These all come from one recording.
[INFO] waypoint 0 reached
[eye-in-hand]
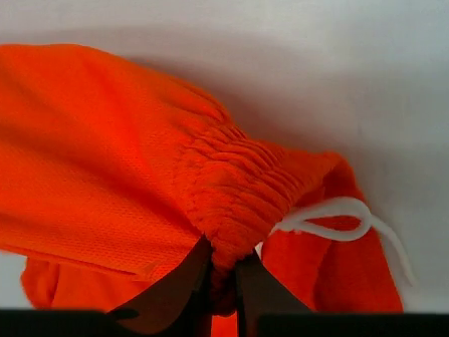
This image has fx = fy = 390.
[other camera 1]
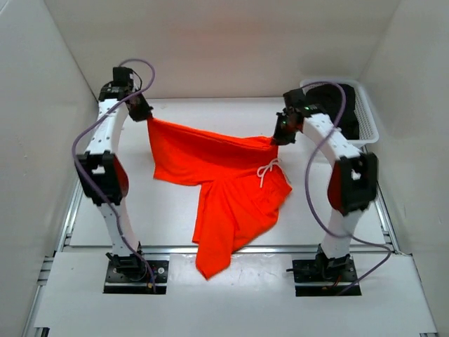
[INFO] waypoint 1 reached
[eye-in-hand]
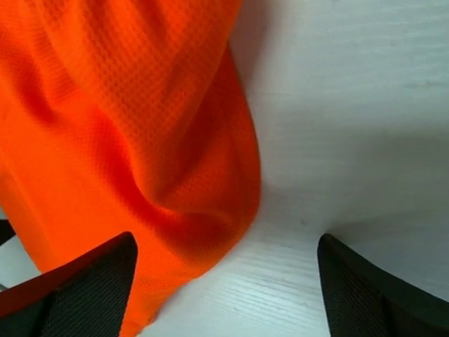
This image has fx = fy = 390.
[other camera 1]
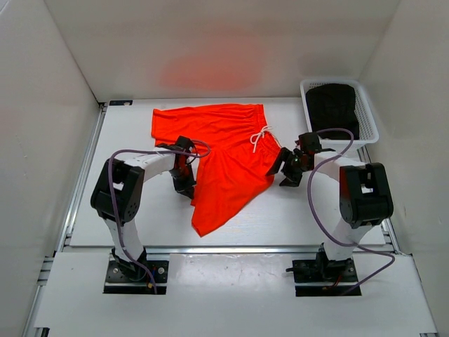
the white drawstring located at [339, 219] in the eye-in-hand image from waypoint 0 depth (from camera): 224 millimetres
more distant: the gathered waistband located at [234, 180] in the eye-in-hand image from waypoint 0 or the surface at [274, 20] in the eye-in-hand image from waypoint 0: the surface at [274, 20] in the eye-in-hand image from waypoint 0
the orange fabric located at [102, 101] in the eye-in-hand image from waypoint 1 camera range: 113 millimetres
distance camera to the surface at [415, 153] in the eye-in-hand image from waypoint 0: 223 millimetres
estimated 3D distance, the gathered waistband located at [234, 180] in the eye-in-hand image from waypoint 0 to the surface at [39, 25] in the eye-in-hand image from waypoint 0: 211 millimetres
